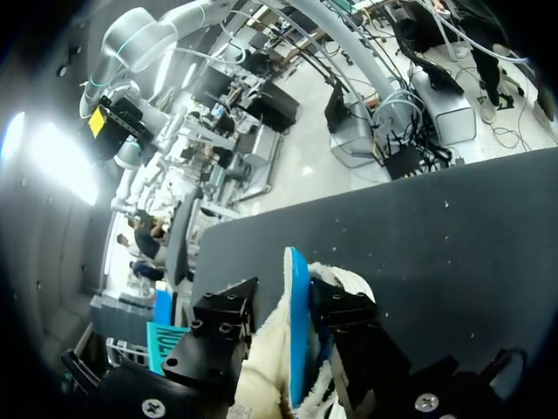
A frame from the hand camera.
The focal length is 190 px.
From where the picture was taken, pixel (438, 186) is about 0.12 metres away.
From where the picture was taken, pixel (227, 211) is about 1.36 metres away.
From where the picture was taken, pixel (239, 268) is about 0.34 metres away.
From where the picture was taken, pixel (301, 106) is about 1.95 metres away.
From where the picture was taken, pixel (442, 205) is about 0.12 metres away.
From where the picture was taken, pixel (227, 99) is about 1.88 metres away.
